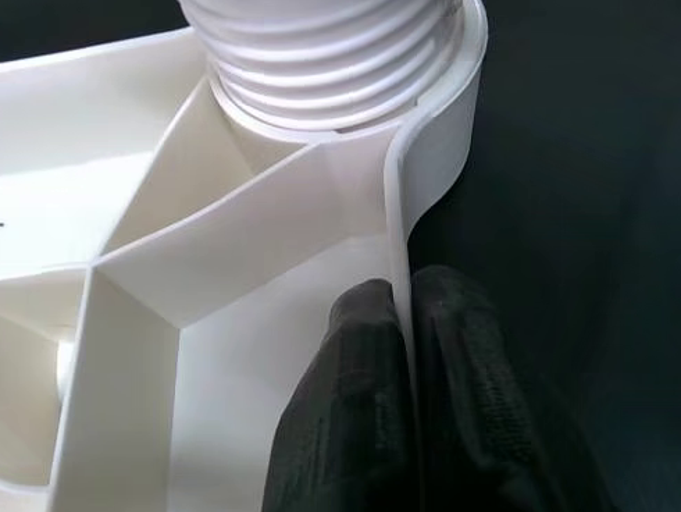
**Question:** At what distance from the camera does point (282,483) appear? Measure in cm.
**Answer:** Roughly 6.0 centimetres.

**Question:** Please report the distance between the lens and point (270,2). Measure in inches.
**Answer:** Roughly 3.6 inches.

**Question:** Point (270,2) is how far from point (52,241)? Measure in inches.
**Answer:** Roughly 4.8 inches.

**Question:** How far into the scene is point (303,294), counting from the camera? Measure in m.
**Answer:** Roughly 0.138 metres.

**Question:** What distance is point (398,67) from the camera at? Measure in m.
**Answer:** Roughly 0.102 metres.

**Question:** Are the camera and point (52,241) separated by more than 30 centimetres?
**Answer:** No.

